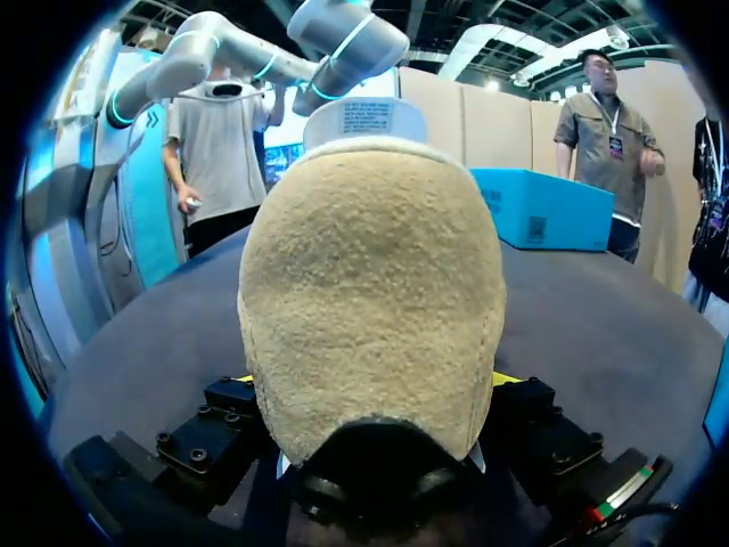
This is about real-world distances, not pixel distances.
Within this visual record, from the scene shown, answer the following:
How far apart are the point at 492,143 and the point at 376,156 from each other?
245.4 centimetres

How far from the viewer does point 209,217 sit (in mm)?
734

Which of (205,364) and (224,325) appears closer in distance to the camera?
(205,364)

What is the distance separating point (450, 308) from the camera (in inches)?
2.07

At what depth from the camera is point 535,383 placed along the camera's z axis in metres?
0.070

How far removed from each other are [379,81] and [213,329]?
6.656ft

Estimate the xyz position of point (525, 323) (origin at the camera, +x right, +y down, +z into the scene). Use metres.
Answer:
(0.129, 0.038, 0.183)

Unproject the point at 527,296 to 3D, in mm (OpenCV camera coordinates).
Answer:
(159, 18, 225)

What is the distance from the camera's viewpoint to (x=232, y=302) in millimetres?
229

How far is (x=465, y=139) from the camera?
1.830 m

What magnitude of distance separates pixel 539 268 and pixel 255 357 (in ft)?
1.173

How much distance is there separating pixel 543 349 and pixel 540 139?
8.945 ft

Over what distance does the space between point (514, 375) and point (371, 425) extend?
0.128 m

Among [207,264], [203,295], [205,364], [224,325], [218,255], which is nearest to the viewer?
[205,364]

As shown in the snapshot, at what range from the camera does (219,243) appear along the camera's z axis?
485 mm

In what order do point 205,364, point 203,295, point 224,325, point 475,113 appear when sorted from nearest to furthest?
point 205,364 → point 224,325 → point 203,295 → point 475,113

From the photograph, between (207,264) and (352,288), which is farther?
(207,264)

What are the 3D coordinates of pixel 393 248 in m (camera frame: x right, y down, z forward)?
(0.003, -0.007, 0.050)

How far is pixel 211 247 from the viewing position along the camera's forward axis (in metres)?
0.452

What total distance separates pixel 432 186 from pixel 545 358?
0.535 feet

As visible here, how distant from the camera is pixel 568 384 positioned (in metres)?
0.113

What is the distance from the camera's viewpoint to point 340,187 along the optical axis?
4.9 centimetres

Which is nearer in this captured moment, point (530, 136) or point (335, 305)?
point (335, 305)
